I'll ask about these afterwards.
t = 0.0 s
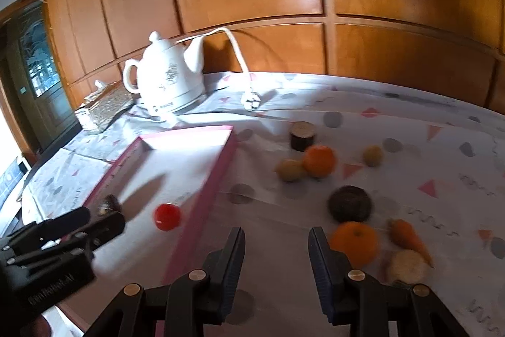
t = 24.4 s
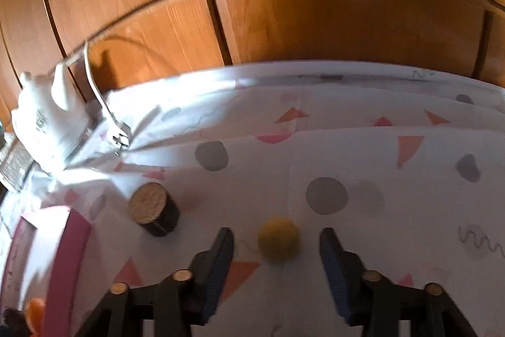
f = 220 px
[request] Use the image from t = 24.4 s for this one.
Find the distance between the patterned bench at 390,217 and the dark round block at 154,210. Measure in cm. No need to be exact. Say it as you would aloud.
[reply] Sixteen centimetres.
